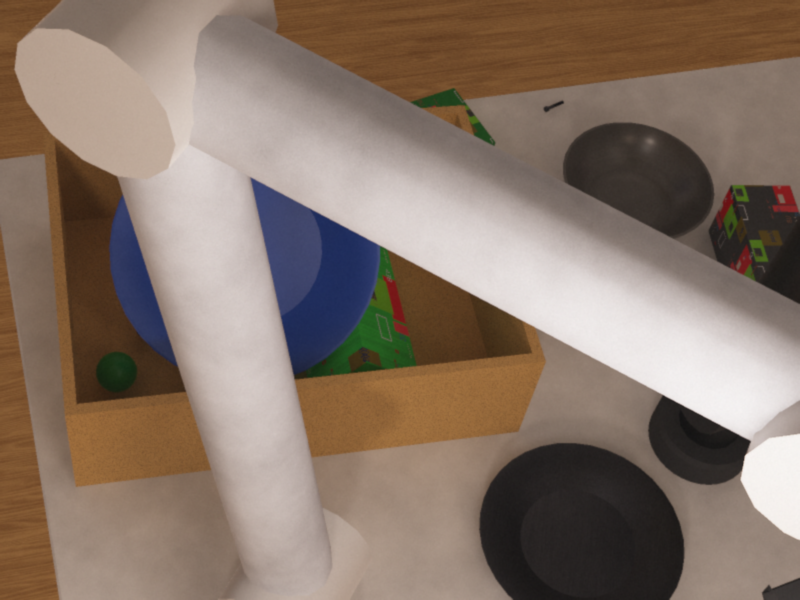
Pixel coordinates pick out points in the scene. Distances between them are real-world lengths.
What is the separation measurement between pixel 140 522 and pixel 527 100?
65.2 centimetres

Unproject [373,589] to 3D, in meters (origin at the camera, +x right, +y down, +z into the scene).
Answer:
(-0.022, 0.244, 1.123)

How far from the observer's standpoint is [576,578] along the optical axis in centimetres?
114.8

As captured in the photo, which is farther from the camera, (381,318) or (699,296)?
(381,318)

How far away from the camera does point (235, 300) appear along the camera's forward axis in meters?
0.696

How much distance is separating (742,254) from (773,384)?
789mm

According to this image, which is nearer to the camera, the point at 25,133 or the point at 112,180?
the point at 112,180

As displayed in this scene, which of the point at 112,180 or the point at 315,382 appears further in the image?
the point at 112,180

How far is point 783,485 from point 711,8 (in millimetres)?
2423

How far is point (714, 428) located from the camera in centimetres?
113.9

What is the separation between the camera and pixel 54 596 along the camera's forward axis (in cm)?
190.2

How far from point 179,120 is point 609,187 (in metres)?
0.906

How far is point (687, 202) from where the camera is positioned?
1.402m

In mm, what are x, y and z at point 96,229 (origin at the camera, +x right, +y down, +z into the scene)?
(-297, -69, 1302)

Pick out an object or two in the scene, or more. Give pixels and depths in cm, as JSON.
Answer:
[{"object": "ball", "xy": [116, 372], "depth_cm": 117.2}, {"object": "bowl", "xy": [642, 175], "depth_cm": 143.2}]

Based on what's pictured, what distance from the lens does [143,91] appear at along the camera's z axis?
0.557m

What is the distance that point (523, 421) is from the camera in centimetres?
123.9

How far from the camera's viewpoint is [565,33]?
272.9 cm
